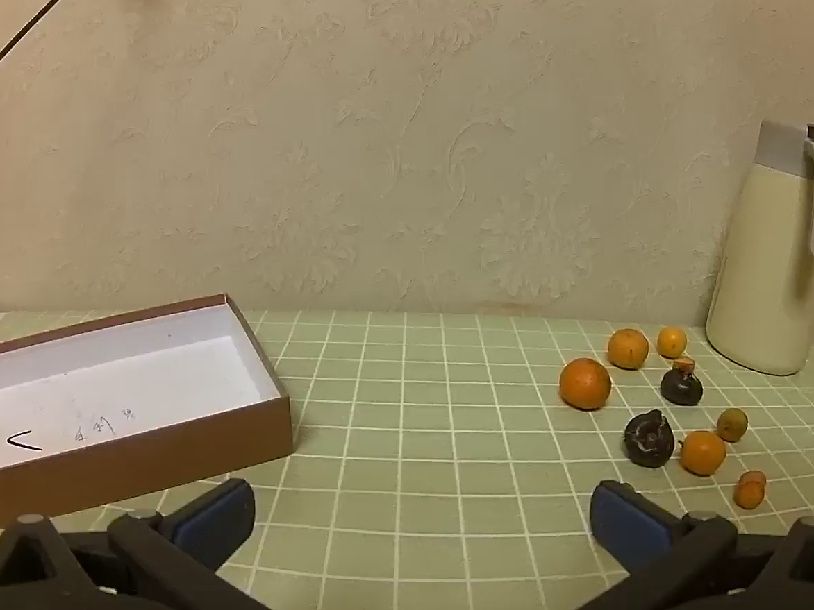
Find the distance between the green checked tablecloth at (437, 445) and the camera. Answer in a sentence.
Answer:
That's 35.2 centimeters.
How wide is the large orange at (585, 382), so I know how far to open the claw? Answer in a sentence.
Answer:
I'd estimate 4.3 centimeters.
So which is further, the cream thermos jug at (771, 266) or the open cardboard box at (82, 405)? Answer in a sentence.
Answer:
The cream thermos jug is further.
